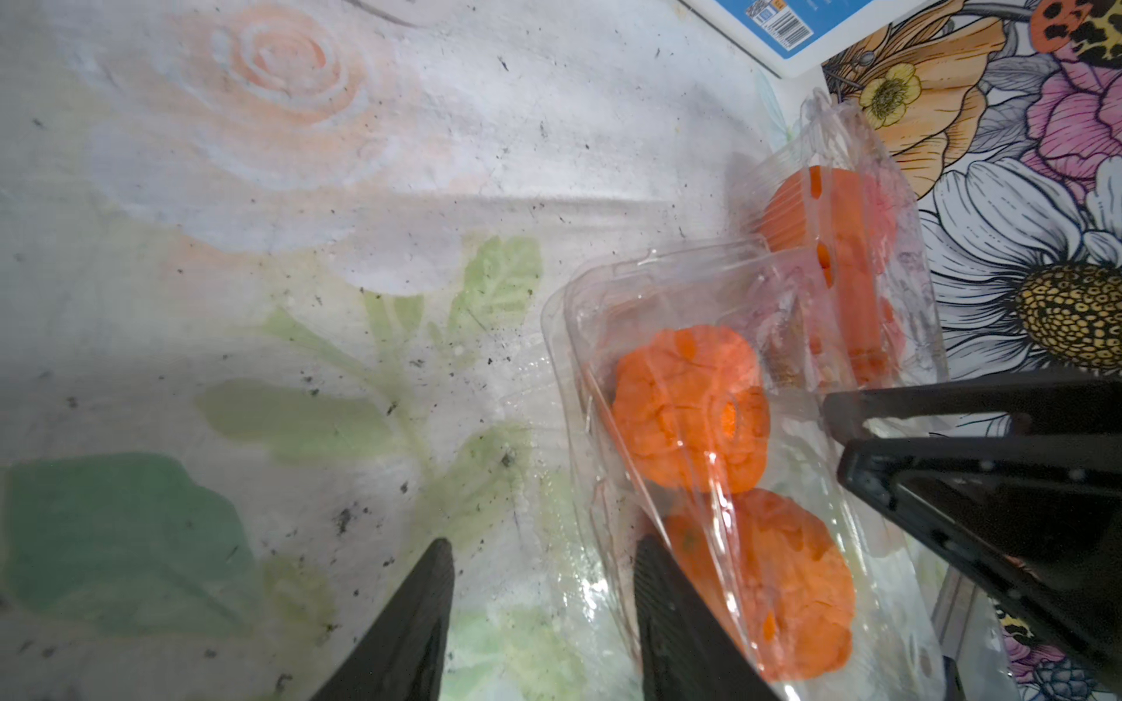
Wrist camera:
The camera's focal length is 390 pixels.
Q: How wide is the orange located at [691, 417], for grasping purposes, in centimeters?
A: 5.6 cm.
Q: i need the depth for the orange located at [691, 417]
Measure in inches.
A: 5.2 in.
